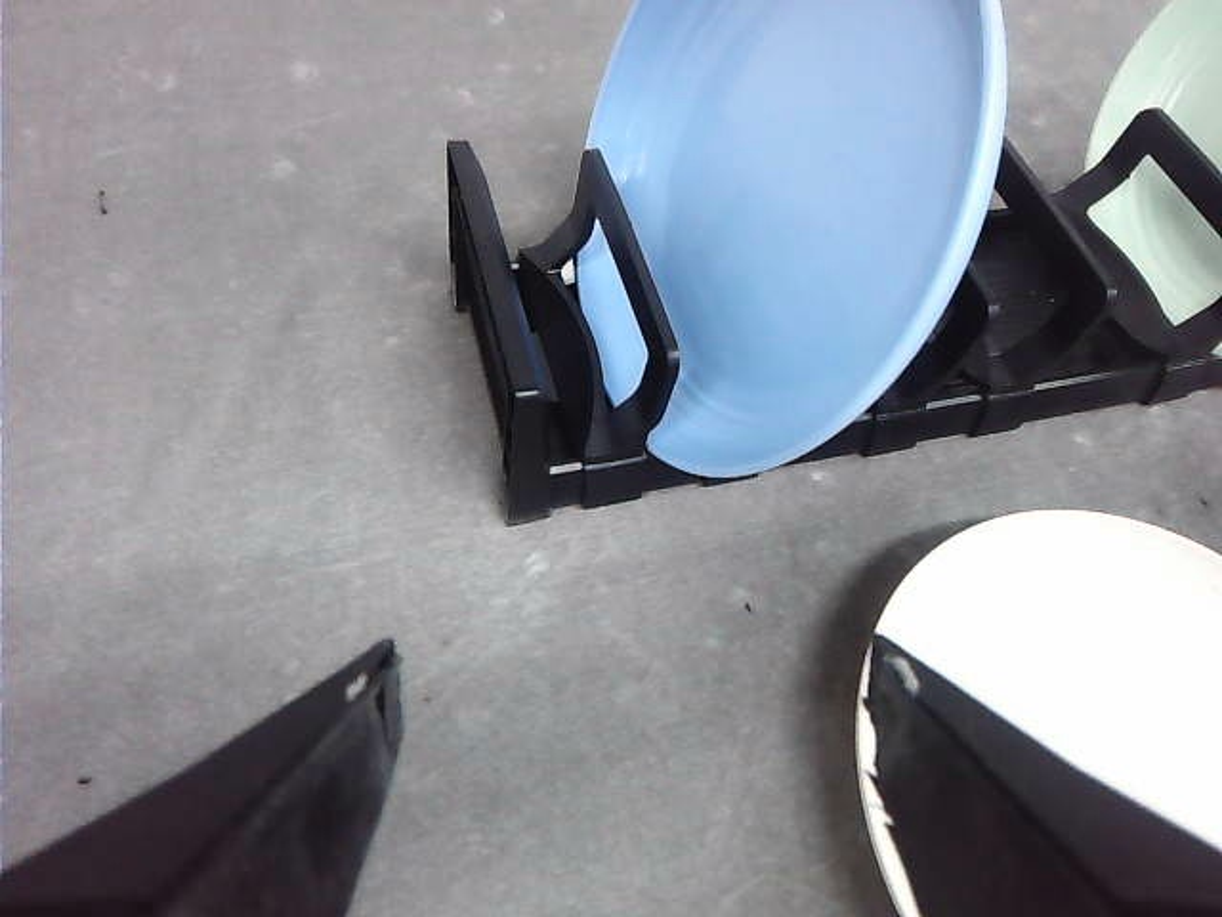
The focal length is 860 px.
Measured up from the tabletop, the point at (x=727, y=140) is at 8 cm.
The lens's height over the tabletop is 29 cm.
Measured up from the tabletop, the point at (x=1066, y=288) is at 7 cm.
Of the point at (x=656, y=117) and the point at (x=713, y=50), the point at (x=656, y=117) is lower.
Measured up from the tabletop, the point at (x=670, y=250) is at 4 cm.
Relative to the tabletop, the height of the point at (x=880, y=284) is 12 cm.
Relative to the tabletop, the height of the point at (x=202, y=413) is 0 cm.
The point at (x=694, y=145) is 7 cm above the tabletop.
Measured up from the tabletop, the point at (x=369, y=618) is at 0 cm.
